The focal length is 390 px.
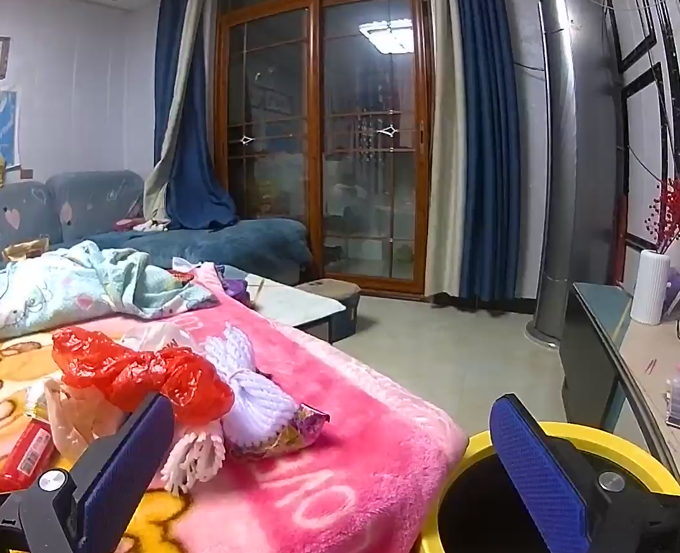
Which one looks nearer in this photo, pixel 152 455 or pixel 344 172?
pixel 152 455

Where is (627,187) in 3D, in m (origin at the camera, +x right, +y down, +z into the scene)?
(1.466, -0.469, 1.545)

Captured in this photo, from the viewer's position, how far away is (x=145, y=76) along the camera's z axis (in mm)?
2867

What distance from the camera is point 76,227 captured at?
2.407 m

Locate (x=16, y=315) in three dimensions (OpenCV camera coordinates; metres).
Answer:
(-0.535, 0.059, 0.477)

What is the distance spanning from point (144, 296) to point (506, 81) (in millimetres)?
2056

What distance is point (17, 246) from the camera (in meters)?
0.780

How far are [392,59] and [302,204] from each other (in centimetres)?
123.0

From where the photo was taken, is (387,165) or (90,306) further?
(387,165)

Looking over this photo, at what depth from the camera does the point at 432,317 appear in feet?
7.109

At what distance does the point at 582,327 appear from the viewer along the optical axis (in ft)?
3.356

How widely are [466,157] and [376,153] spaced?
0.770 m

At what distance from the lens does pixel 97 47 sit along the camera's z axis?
2.605 meters

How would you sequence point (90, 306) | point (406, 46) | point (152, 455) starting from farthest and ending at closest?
point (406, 46), point (90, 306), point (152, 455)

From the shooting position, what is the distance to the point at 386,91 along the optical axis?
242.3 centimetres

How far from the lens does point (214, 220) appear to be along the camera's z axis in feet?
8.184

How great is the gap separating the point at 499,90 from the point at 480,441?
2033 mm

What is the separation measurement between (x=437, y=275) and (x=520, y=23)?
64.69 inches

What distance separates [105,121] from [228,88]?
1.242m

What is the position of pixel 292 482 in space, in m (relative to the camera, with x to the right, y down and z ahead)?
(-0.034, 0.149, 0.253)

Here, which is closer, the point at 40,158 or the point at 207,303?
the point at 207,303

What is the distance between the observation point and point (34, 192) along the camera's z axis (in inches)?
83.44

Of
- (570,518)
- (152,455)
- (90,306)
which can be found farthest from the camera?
(90,306)
